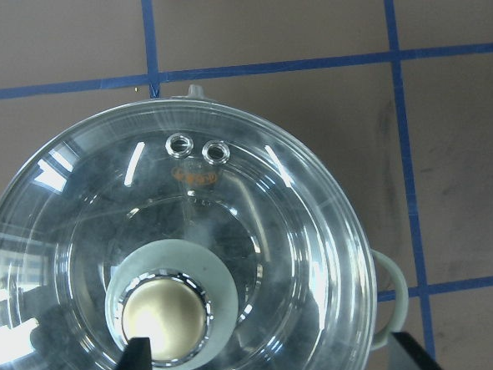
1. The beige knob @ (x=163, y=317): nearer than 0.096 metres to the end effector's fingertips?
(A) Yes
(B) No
(A) Yes
